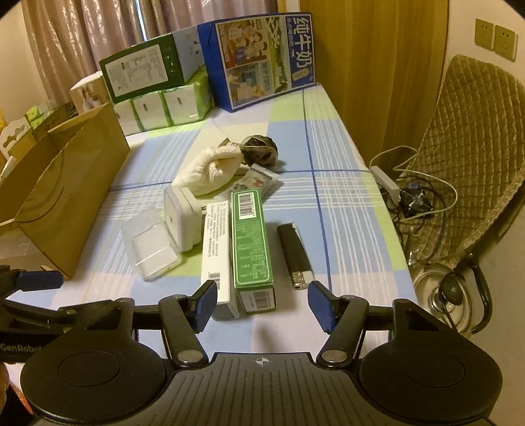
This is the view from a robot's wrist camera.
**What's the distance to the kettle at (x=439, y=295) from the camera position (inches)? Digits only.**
12.9

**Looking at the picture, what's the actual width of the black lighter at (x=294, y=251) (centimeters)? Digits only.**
2.4

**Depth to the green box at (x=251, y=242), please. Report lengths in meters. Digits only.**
0.211

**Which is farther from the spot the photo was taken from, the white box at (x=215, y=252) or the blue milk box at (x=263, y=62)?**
blue milk box

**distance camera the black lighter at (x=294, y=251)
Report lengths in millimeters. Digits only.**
258

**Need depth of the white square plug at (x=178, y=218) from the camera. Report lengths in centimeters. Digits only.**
25.2

